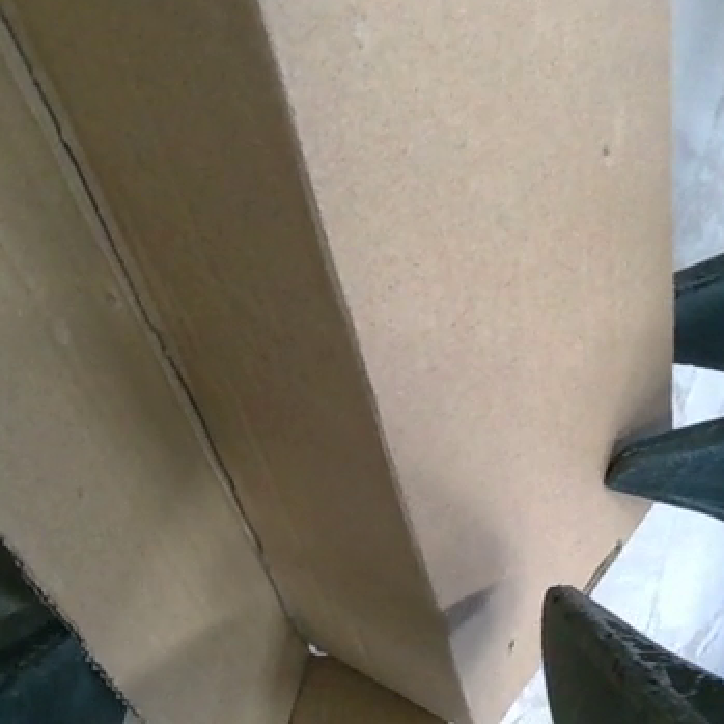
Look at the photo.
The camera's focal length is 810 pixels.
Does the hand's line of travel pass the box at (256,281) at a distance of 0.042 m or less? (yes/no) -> no
